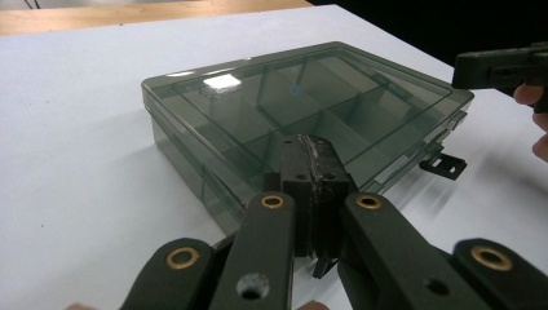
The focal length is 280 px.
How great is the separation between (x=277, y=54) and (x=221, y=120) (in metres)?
0.09

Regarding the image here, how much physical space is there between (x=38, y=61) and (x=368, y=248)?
294 mm

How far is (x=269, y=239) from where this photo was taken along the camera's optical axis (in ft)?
0.20

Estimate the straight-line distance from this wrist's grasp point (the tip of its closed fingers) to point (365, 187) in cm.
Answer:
5.8

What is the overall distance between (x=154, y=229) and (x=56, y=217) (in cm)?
5.1

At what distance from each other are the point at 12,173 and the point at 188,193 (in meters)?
0.10

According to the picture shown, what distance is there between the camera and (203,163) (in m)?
0.14

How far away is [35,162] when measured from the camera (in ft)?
0.55

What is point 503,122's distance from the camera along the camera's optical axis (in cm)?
35.0

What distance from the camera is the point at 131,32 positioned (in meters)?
0.30

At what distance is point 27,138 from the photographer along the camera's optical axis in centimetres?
17.8

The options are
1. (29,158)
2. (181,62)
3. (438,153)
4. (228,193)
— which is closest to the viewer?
(228,193)

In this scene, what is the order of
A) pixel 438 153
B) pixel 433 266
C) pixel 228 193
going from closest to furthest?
pixel 433 266, pixel 228 193, pixel 438 153

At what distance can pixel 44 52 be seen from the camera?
24.2 centimetres

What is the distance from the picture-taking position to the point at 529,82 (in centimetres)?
20.8

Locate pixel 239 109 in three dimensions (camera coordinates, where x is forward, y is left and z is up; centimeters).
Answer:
(19.3, 2.4, 3.2)

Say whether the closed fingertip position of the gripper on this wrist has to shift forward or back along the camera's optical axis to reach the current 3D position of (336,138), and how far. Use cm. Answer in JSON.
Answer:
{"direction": "forward", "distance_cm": 8.3}

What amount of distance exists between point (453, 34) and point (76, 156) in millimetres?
806

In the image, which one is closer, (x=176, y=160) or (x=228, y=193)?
(x=228, y=193)

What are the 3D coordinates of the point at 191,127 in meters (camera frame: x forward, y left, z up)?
(0.158, 0.046, 0.016)

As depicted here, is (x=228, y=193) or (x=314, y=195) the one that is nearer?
(x=314, y=195)

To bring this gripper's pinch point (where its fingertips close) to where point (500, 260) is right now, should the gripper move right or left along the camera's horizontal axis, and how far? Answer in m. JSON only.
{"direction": "right", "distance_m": 0.036}

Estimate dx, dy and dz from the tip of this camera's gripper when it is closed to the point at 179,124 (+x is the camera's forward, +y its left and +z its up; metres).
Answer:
(0.044, 0.063, 0.019)

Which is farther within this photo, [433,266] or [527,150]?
[527,150]

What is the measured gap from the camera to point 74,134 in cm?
18.8

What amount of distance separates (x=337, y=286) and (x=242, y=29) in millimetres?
329

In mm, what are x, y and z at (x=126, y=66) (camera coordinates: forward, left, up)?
(254, 135, 81)
